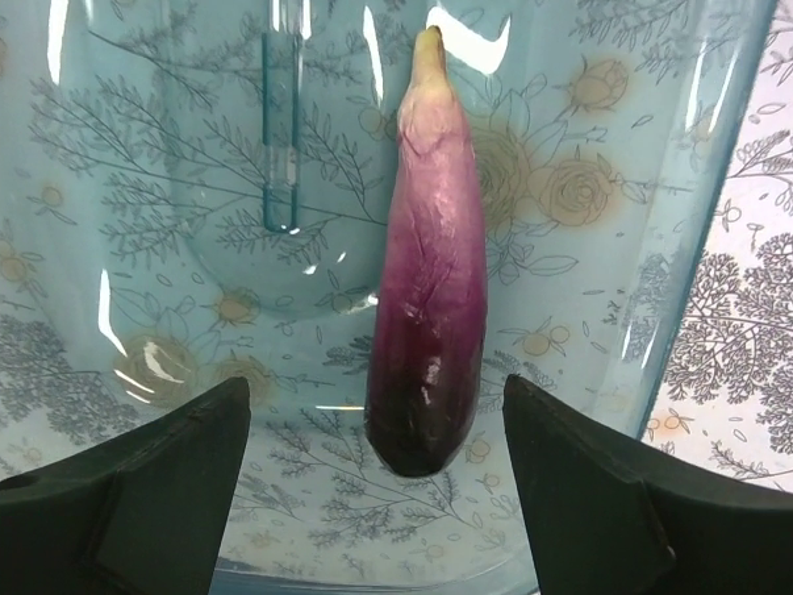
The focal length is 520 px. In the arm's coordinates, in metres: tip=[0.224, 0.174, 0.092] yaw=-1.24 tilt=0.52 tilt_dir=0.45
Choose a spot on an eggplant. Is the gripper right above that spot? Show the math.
Eggplant: pixel (432, 291)
Where the gripper would land: (385, 334)
Error right in the picture ~ 0.016 m
Error up in the picture ~ 0.017 m
Picture right, in the arm's axes = (cos(yaw), sin(yaw)) = (cos(-1.24), sin(-1.24)) = (0.325, -0.946)
Picture up, in the arm's axes = (-sin(yaw), cos(yaw)) = (0.946, 0.325)
Move = error right * picture right + error up * picture up = 0.016 * (0.325, -0.946) + 0.017 * (0.946, 0.325) = (0.021, -0.010) m
Goal = tip + move = (0.224, 0.174) + (0.021, -0.010) = (0.245, 0.164) m
Distance to move = sqrt(0.021**2 + (-0.010)**2) = 0.023 m
Lined up (within 0.02 m)? 0.023 >= 0.02, so no
